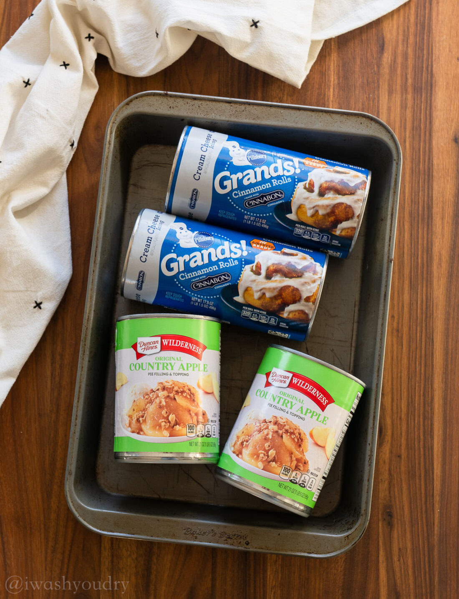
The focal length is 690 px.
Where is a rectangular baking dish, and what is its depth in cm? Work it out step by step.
Position in the image: (241, 350)
Opposite edges: (205, 544), (259, 102)
Apparent size = sqrt((259 - 205)^2 + (544 - 102)^2) = 445 px
Actual size: about 38.6 cm
Depth = focal length * actual size / apparent size = 690 * 38.6 / 445 = 59.9 cm
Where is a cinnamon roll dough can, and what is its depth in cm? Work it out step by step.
Position in the image: (224, 275)
Opposite edges: (127, 251), (317, 298)
Apparent size = sqrt((317 - 127)^2 + (298 - 251)^2) = 196 px
Actual size: about 16.2 cm
Depth = focal length * actual size / apparent size = 690 * 16.2 / 196 = 57.0 cm
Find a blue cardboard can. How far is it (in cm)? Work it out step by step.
Position in the image: (268, 190)
Opposite edges: (172, 167), (361, 214)
Apparent size = sqrt((361 - 172)^2 + (214 - 167)^2) = 195 px
Actual size: about 16.3 cm
Depth = focal length * actual size / apparent size = 690 * 16.3 / 195 = 57.7 cm
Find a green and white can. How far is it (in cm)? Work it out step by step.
Position in the image: (289, 429)
Opposite edges: (261, 497), (318, 359)
Apparent size = sqrt((318 - 261)^2 + (497 - 359)^2) = 149 px
Actual size: about 11.7 cm
Depth = focal length * actual size / apparent size = 690 * 11.7 / 149 = 54.2 cm
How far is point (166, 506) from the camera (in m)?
0.595
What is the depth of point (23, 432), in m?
0.618
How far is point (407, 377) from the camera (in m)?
0.627
